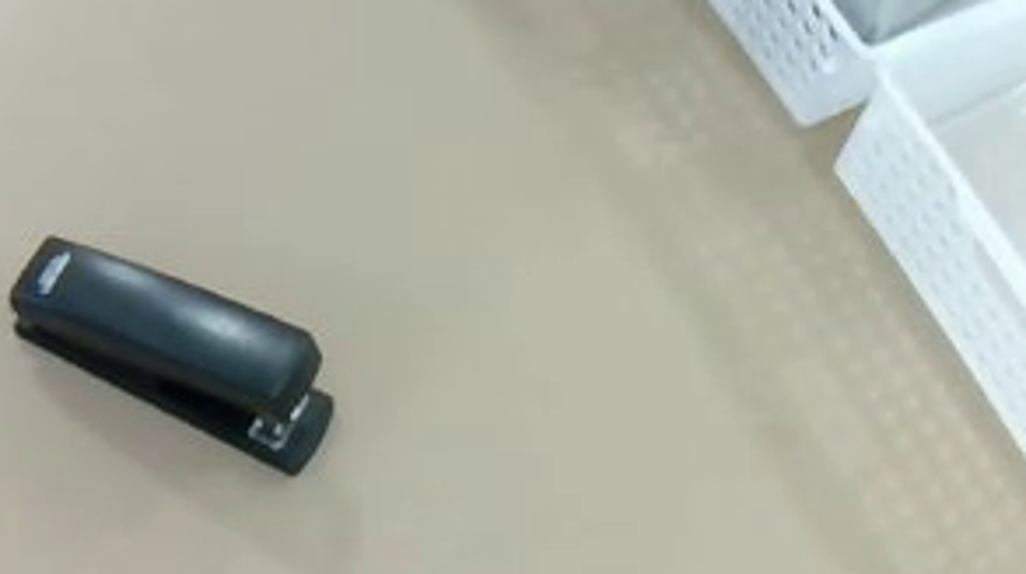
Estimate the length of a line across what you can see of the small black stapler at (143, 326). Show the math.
Physical size ≈ 12.1 cm
Edge pixels: (24, 267), (328, 418)
Size in the image = √((328 − 24)² + (418 − 267)²) = 339 px
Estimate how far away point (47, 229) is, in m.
0.472
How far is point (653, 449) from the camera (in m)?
0.482
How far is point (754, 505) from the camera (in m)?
0.481
